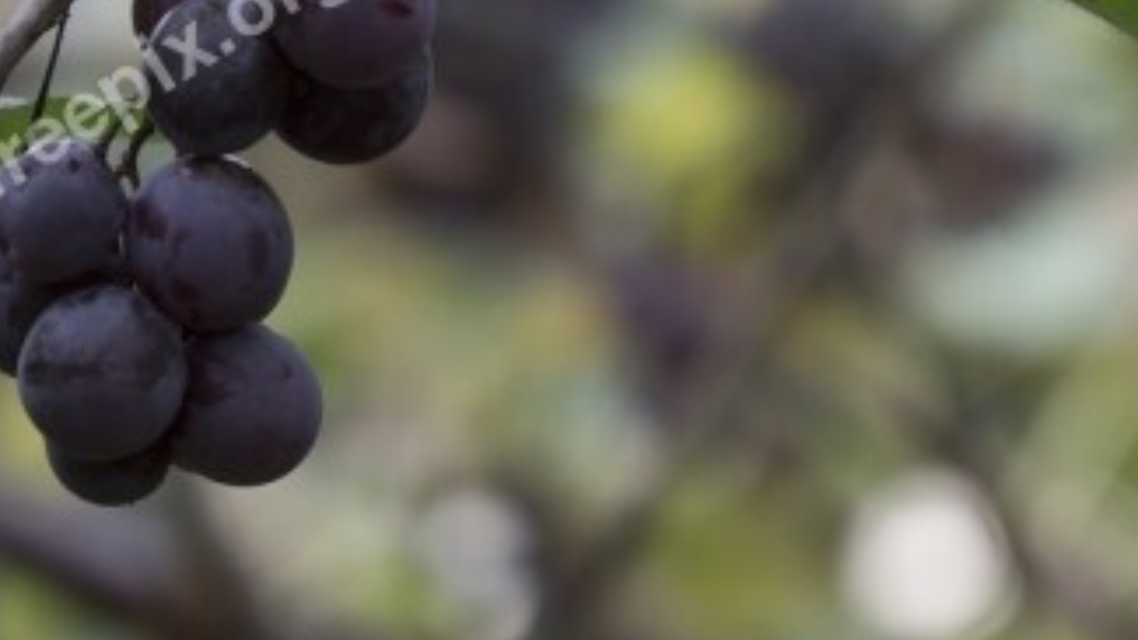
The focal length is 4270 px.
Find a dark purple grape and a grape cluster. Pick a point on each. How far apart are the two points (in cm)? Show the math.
Dark purple grape: at (103, 372), depth ≈ 36.9 cm
Grape cluster: at (208, 218), depth ≈ 37.1 cm
Gap in the image plane ≈ 1.6 cm
Depth gap = 37.1 − 36.9 = 0.2 cm
Distance = √(gap in the image plane² + depth gap²) = √(1.6² + 0.2²) = 1.6 cm
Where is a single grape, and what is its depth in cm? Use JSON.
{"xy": [208, 243], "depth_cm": 37.1}
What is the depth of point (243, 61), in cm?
36.7
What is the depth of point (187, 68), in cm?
36.8
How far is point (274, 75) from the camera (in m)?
0.371
